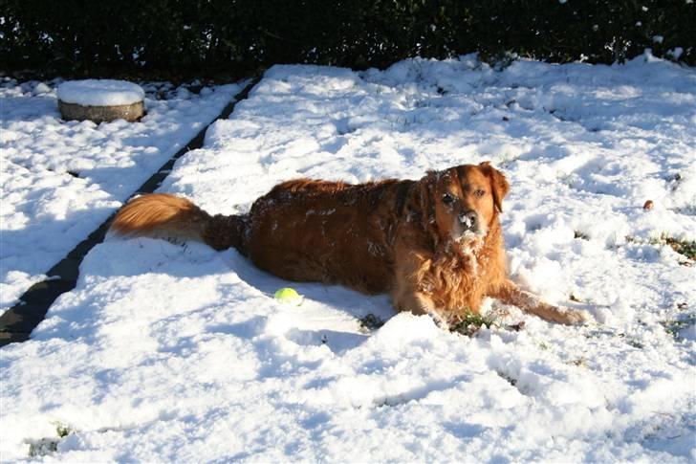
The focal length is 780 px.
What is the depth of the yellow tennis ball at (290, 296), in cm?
424.2
